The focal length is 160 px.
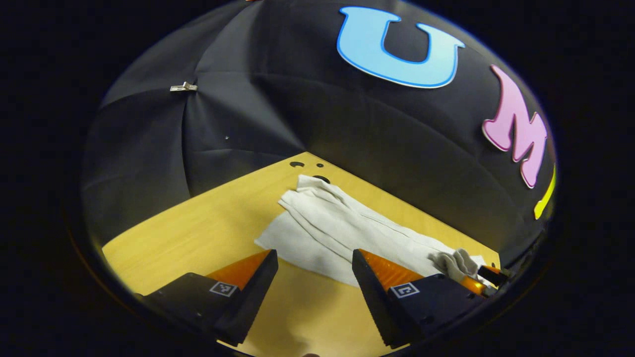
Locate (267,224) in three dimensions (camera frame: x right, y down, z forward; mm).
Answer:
(-89, 90, 270)

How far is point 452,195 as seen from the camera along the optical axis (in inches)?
13.33

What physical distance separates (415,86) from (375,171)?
0.306 metres

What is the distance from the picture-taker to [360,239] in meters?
0.273

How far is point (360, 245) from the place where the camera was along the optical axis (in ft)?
0.870

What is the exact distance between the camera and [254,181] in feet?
1.215

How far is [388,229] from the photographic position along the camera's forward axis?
32.7cm

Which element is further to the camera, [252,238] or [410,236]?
[410,236]

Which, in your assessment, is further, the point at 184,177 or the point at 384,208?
the point at 184,177

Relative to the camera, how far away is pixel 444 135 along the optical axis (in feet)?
0.878

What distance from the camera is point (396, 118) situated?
1.038 feet

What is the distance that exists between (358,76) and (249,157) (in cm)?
49.6

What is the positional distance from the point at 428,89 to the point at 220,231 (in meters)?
0.519

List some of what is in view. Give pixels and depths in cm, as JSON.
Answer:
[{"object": "cuffs", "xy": [310, 185], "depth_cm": 33.7}]

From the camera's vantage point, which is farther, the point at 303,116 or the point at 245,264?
the point at 303,116

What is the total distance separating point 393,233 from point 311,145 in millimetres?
405

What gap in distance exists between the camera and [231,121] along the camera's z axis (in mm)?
479

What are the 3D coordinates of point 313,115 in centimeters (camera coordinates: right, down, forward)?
(-0.9, -22.4, 43.7)
